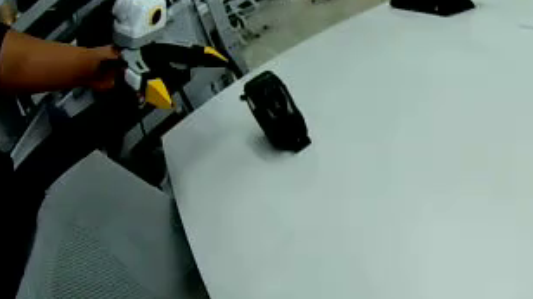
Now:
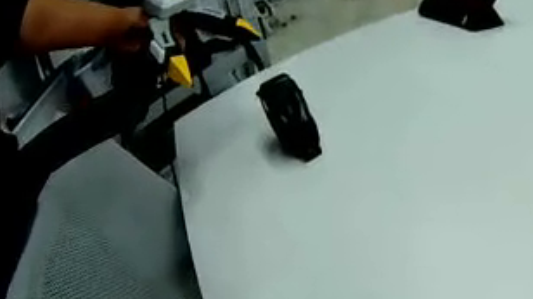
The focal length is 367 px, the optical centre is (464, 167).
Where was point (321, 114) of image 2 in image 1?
[306, 108]
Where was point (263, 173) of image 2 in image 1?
[255, 169]
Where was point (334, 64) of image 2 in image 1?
[316, 59]
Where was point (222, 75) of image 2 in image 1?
[202, 88]
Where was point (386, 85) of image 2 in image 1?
[368, 74]
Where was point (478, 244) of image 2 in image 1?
[474, 208]
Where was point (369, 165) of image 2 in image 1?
[359, 148]
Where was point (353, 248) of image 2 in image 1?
[352, 226]
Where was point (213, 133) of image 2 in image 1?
[201, 140]
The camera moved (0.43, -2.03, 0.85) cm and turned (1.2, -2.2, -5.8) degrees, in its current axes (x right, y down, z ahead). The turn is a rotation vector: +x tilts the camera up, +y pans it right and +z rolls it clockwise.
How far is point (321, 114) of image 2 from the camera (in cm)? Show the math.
In image 1: (306, 108)
Lens distortion: too large to triangulate
Estimated depth ≈ 46.4 cm
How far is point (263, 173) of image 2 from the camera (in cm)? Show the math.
In image 1: (255, 169)
Lens distortion: too large to triangulate
Estimated depth ≈ 37.9 cm
